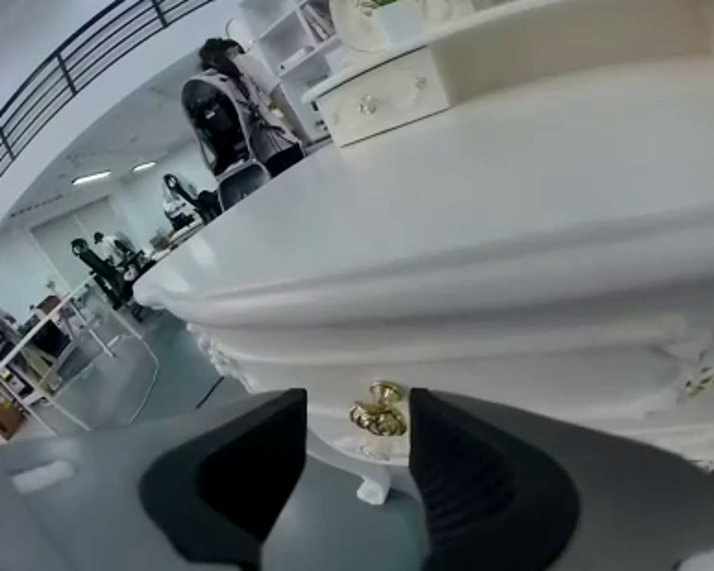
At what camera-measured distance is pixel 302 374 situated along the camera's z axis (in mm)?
173

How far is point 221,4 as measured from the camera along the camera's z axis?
7.052 feet

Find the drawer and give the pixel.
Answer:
(542,337)

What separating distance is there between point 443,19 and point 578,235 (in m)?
0.347

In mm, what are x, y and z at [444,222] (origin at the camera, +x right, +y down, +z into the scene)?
(32, -23, 97)

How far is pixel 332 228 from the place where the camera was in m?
0.141

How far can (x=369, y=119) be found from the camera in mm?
312

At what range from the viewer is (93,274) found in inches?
92.27

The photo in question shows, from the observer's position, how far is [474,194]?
4.10 inches

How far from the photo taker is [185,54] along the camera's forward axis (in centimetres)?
236.1

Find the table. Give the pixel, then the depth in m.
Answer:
(598, 235), 0.060 m

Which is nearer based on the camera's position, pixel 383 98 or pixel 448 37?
pixel 448 37

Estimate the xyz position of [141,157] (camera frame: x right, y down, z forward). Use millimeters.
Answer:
(-3845, -2169, 3855)

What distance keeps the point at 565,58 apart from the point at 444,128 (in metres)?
0.193

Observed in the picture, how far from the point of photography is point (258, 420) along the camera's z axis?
8.0 cm

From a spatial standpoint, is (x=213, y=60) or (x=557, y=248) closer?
(x=557, y=248)

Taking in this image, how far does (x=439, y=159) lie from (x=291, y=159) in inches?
49.96

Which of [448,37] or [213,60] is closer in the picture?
[448,37]

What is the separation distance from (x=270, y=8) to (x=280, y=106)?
110.6cm
